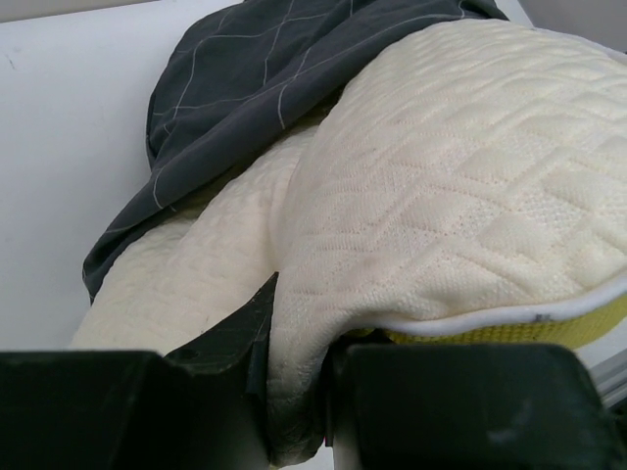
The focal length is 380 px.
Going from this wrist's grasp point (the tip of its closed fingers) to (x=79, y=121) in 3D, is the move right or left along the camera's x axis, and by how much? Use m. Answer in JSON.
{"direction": "left", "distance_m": 0.285}

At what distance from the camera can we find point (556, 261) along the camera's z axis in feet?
0.23

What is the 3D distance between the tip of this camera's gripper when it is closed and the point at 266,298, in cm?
3.6

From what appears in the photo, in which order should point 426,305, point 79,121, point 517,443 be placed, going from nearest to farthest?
point 517,443 → point 426,305 → point 79,121

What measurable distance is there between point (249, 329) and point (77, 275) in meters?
0.41

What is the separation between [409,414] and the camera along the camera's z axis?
30mm

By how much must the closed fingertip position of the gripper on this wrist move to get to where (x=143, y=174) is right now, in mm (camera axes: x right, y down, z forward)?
(-199, -93, 311)

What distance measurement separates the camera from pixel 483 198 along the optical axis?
0.246ft

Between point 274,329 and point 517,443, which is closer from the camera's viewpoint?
point 517,443

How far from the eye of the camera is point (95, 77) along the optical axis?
496 mm

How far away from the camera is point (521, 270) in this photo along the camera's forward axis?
68mm

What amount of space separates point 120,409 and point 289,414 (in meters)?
0.06

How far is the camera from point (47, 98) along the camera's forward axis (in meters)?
0.48

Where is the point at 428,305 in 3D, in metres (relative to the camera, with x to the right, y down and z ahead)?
(0.021, 0.012, 0.070)

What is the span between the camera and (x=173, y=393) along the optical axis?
1.62 inches

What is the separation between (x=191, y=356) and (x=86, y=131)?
0.50 m

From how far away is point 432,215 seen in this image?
0.08m

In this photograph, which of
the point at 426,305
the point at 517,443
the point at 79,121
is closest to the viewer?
the point at 517,443

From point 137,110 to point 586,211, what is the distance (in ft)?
1.73

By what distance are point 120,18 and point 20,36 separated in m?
0.13

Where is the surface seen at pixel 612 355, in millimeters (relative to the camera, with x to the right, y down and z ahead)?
(402, 158, 503)

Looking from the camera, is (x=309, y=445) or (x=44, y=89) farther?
(x=44, y=89)

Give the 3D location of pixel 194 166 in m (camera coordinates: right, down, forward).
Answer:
(-0.073, -0.044, 0.236)

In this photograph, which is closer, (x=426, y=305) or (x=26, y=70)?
(x=426, y=305)

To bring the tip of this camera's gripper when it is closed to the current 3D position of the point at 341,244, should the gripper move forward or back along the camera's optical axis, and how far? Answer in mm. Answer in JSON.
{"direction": "back", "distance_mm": 62}

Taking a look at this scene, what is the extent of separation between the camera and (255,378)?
0.07 meters
